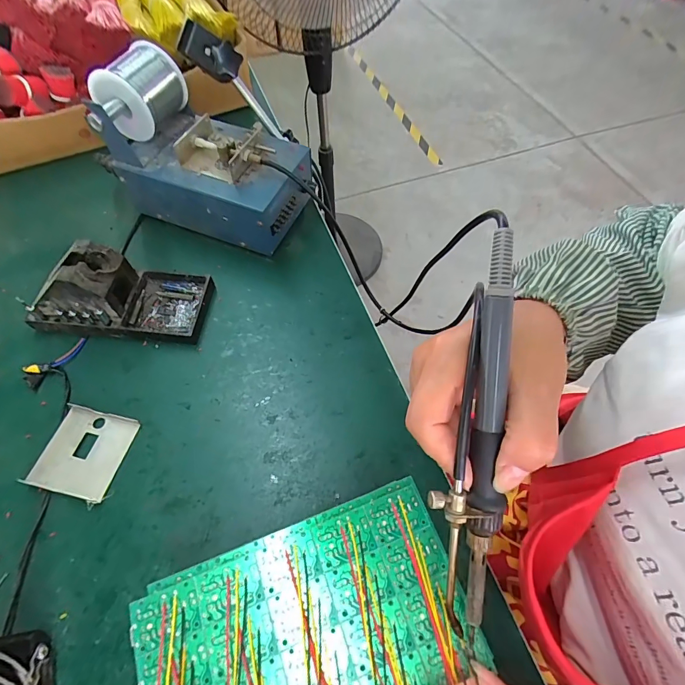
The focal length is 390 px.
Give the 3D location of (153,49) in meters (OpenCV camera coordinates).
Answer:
(-0.203, -0.316, 0.416)

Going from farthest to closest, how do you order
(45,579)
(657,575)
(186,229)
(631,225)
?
(186,229)
(631,225)
(45,579)
(657,575)

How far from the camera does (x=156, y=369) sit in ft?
1.22

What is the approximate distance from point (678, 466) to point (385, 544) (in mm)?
159

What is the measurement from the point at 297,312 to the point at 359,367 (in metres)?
0.09

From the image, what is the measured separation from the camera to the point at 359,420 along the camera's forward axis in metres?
0.35

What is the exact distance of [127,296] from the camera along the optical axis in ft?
1.27

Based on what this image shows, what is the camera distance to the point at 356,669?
207 millimetres

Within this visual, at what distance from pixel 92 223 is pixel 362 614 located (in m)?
0.51

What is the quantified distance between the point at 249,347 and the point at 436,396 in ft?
0.79

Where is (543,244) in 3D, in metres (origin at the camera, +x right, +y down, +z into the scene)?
(0.814, -0.397, 1.566)

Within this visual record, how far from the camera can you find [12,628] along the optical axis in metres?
0.27

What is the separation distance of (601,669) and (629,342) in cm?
19.0

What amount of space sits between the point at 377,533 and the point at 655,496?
149 mm

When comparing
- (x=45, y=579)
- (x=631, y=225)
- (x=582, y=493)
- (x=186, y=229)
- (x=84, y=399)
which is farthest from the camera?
(x=186, y=229)

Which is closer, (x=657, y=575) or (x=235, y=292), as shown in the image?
(x=657, y=575)

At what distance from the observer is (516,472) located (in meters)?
0.18

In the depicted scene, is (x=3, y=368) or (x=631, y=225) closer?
(x=631, y=225)

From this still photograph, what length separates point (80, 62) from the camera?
0.55m

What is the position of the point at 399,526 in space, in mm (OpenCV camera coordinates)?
(35, 115, 241)

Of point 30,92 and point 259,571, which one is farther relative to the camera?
point 30,92

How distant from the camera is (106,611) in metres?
0.28

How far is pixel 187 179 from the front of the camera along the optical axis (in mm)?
409
